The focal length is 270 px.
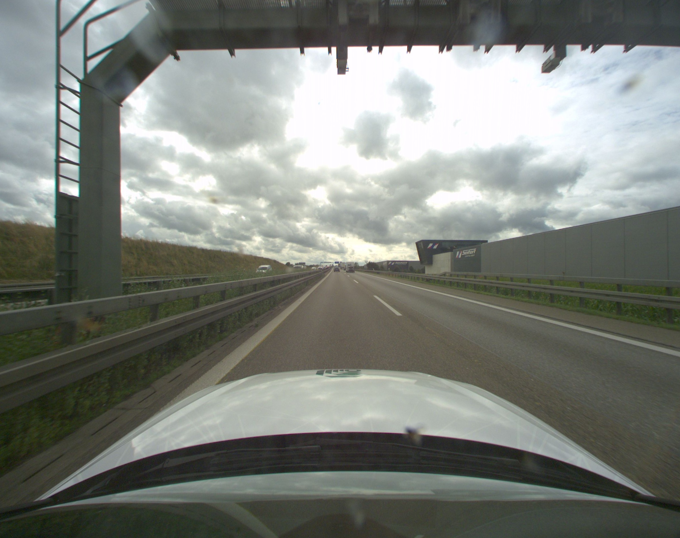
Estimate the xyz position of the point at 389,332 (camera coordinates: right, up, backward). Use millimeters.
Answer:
(1140, -1448, -6418)

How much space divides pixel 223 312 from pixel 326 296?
28.5ft

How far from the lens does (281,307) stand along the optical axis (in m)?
10.5

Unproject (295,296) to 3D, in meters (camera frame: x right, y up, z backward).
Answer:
(-2.35, -1.45, -14.40)

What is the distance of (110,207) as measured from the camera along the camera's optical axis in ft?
14.3

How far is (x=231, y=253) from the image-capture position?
7632 cm

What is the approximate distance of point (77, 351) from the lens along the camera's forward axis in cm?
268

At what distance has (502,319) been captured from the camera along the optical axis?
787 centimetres

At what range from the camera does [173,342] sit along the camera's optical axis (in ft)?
15.2

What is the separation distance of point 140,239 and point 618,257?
3556 inches

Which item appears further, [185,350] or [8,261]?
[8,261]

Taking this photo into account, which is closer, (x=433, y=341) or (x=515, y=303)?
(x=433, y=341)

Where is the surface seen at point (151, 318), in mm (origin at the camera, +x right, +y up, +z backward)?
(-2880, -739, -4151)

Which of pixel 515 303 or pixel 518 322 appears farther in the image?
pixel 515 303

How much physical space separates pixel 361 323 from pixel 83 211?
6.17m

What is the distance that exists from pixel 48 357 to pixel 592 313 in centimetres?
1279

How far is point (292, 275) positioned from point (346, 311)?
7.60m

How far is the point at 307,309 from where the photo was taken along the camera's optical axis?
32.8ft

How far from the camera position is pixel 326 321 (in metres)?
7.68

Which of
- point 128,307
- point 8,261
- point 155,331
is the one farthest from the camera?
point 8,261

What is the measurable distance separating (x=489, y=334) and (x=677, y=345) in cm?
320

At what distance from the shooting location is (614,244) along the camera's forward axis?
2356 inches

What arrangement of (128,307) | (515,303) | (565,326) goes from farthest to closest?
1. (515,303)
2. (565,326)
3. (128,307)
